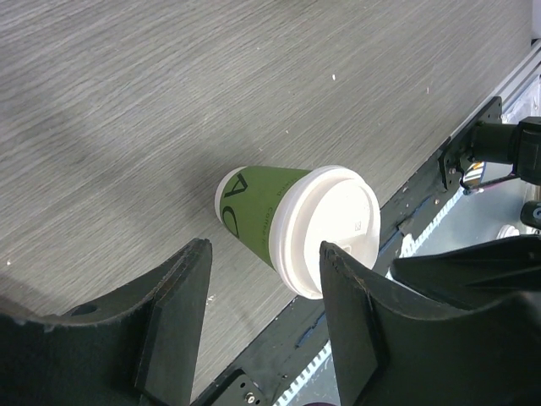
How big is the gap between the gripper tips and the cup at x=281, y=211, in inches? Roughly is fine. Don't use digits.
two inches
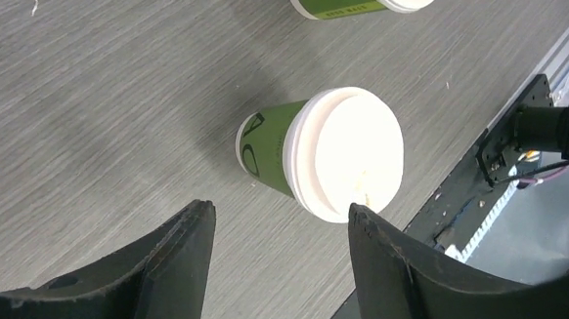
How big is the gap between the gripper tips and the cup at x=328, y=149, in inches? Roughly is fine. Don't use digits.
three inches
